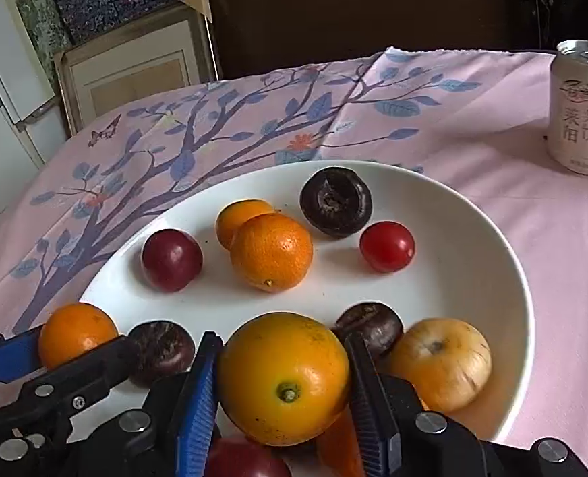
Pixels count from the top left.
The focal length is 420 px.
In this image, the depth of the yellow-orange fruit near column 284, row 377 is roughly 0.097 m.
The photo places the surface at column 572, row 215 at a depth of 0.233 m.
The surface at column 342, row 240 lies at roughly 0.267 m from the camera.
Looking through the camera, the surface at column 454, row 99 is about 0.373 m away.
